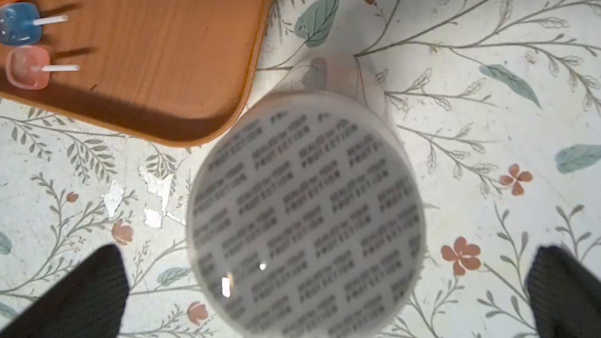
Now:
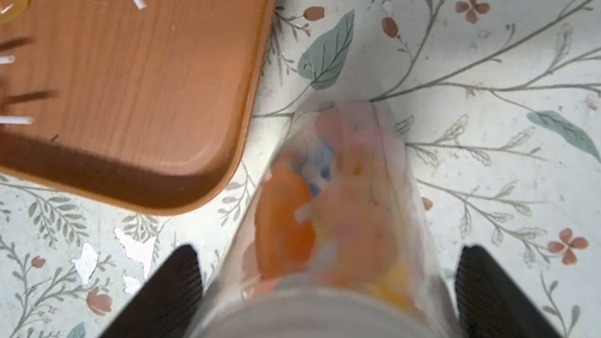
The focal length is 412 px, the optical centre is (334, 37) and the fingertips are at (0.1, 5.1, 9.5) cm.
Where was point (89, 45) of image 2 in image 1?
[126, 9]
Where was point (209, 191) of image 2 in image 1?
[220, 128]
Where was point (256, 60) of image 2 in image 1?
[261, 23]
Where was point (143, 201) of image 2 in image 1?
[166, 138]
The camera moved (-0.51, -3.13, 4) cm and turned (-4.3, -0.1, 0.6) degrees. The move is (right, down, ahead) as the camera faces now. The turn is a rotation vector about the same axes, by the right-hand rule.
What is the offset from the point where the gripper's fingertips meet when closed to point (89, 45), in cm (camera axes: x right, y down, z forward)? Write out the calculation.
In image 1: (126, 9)
Lens distortion: small
With the camera's turn undone = (126, 9) rotated by (4.3, 0.1, -0.6) degrees = (125, -20)
Disparity in y = -20 - 45 = -65 px
Pixels from centre = -20 - 37 = -57 px
Depth = (focal length · move down - pixels from centre · move ahead) / disparity = (412 · (-3.13) - (-57) · 4) / (-65) = (-1289.56 - (-228)) / (-65) = -1061.56 / (-65) = 16.3 cm
Right of the camera = (x - centre x) · depth / focal length = (89 - 334) · 16.3 / 412 = -9.7 cm
Down from the camera = (y - centre y) · depth / focal length = (45 - 37) · 16.3 / 412 = 0.3 cm
From the fingertips = (right, down, depth) - fingertips = (-9.7, 0.3, 16.3) - (0.1, 5.1, 9.5) = (-9.8, -4.8, 6.8) cm
Would closing now pinch that exact spot? no
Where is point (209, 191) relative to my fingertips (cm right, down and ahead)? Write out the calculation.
In image 1: (220, 128)
Lens distortion: small
With the camera's turn undone = (220, 128) rotated by (4.3, 0.1, -0.6) degrees = (223, 97)
Disparity in y = 97 - 191 = -94 px
Pixels from centre = 97 - 37 = 60 px
Depth = (focal length · move down - pixels from centre · move ahead) / disparity = (412 · (-3.13) - 60 · 4) / (-94) = (-1289.56 - 240) / (-94) = -1529.56 / (-94) = 16.3 cm
Right of the camera ≈ -4.9 cm
Down from the camera ≈ 5.7 cm
From the fingertips = (right, down, depth) - fingertips = (-4.9, 5.7, 16.3) - (0.1, 5.1, 9.5) = (-5.0, 0.6, 6.8) cm
Would closing now pinch that exact spot? no
